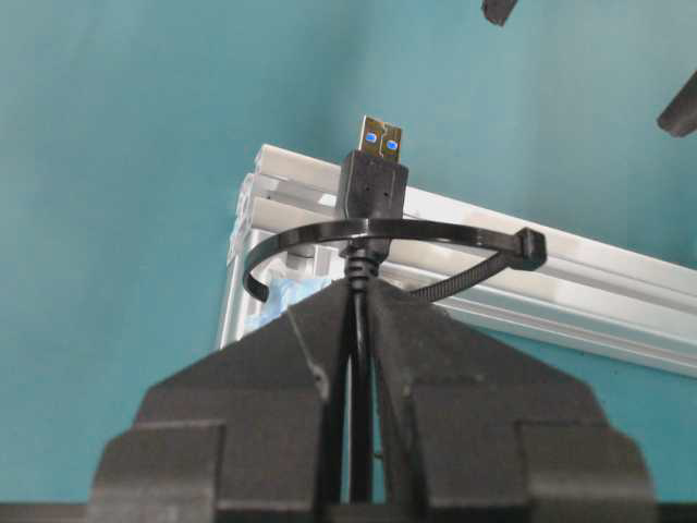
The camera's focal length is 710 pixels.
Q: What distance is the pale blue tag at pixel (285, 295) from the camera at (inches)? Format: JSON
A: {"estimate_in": 6.7}
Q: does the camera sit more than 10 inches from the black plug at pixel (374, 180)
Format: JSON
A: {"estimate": false}
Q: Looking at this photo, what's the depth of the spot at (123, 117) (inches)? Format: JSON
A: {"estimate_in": 8.3}
